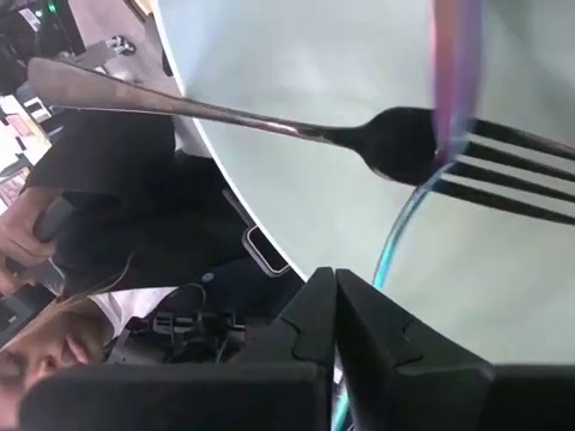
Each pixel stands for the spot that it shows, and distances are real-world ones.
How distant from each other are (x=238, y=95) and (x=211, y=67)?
0.01 m

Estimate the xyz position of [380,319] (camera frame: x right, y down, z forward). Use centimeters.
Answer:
(1.8, 2.0, 7.3)

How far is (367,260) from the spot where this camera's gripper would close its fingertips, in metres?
0.06

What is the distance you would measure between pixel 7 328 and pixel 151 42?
1.099 ft

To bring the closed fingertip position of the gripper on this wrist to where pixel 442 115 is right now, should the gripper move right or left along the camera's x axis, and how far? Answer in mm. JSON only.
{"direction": "right", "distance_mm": 36}

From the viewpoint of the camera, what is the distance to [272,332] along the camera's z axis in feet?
0.22

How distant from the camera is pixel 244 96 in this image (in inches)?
6.06

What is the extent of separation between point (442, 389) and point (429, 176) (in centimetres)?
9.9

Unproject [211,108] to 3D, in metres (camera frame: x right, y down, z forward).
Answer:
(-0.027, -0.039, 0.141)

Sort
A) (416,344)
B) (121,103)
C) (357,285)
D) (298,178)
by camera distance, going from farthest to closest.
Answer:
1. (298,178)
2. (121,103)
3. (357,285)
4. (416,344)

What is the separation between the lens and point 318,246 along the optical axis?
6.64 inches

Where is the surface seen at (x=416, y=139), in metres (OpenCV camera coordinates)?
(0.043, -0.025, 0.127)

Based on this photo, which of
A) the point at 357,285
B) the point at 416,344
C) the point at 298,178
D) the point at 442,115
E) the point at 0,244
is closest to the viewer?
the point at 416,344

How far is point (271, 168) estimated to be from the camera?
0.540 feet

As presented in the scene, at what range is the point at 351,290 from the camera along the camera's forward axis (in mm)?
88

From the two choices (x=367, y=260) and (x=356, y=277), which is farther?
(x=367, y=260)

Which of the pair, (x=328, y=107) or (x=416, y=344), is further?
(x=328, y=107)

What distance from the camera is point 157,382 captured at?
0.113ft

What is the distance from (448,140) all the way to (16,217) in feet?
1.66

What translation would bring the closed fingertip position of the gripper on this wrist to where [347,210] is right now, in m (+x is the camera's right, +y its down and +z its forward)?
(0.013, -0.021, 0.061)

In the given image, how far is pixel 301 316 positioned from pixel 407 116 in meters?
0.08

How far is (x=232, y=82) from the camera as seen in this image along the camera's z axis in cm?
15.0

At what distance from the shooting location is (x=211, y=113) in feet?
0.46

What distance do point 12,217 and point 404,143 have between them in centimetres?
49.6

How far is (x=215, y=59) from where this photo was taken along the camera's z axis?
14.4 centimetres

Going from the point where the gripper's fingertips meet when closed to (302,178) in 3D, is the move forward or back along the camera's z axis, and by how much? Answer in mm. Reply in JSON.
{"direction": "forward", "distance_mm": 59}
